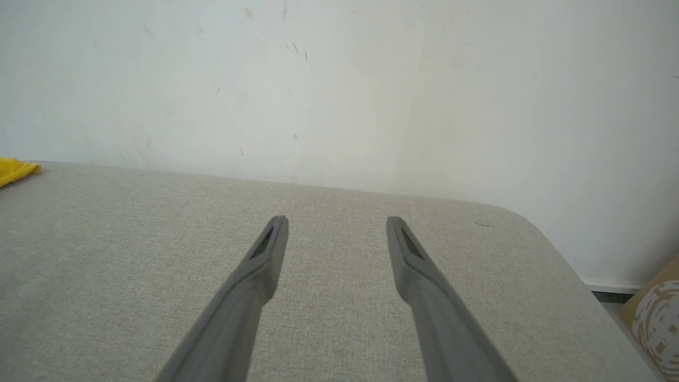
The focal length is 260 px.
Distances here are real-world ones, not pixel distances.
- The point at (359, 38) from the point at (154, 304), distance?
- 458 mm or so.
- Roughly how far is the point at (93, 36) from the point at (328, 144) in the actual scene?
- It's about 501 mm.
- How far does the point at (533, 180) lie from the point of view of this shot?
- Approximately 532 mm.
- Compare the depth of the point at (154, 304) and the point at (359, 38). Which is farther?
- The more distant is the point at (359, 38).
